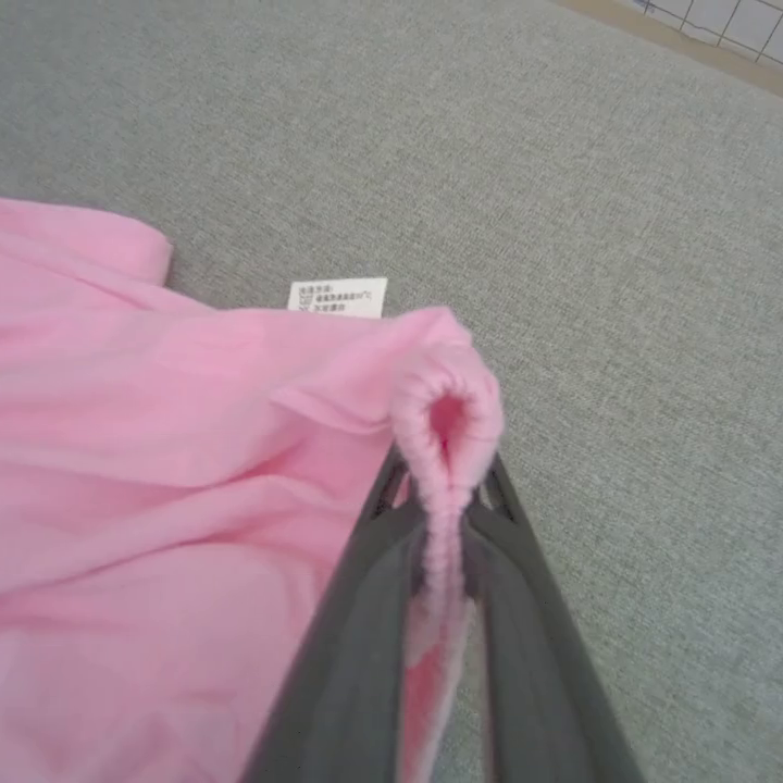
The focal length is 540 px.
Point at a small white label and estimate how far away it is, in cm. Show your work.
Position in the image: (338, 297)
Edge pixels: (288, 297), (384, 297)
Size in the image = 384 - 288 = 96 px
Actual size ≈ 3.3 cm
Distance = focal length × actual size / size in the image = 540 × 3.3 / 96 = 18.6 cm
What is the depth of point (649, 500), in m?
0.16
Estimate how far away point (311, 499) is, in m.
0.15
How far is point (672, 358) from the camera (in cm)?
17.5
